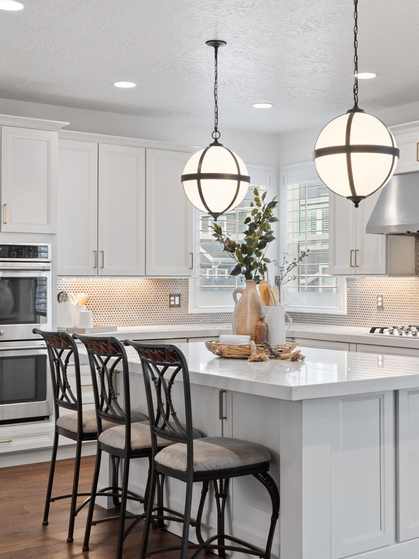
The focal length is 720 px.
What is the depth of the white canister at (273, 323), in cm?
364.8
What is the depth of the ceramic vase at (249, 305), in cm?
366.8
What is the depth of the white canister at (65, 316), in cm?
544.9
